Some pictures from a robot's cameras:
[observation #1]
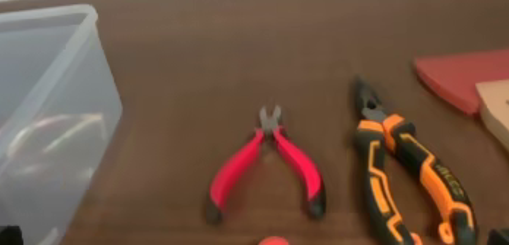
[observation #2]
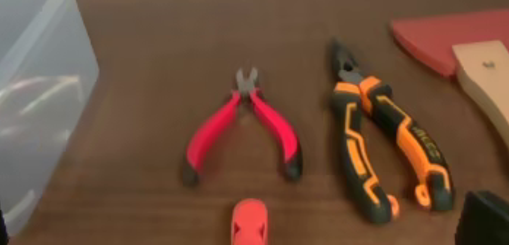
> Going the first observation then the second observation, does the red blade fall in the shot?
no
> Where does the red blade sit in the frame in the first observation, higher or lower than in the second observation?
lower
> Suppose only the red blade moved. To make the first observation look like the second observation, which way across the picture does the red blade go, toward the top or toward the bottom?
toward the top
